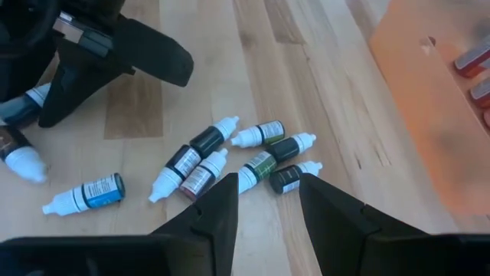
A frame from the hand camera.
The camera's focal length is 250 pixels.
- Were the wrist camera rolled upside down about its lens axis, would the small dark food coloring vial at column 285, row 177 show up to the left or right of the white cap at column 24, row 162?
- Left.
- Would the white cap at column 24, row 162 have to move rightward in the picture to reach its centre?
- Yes.
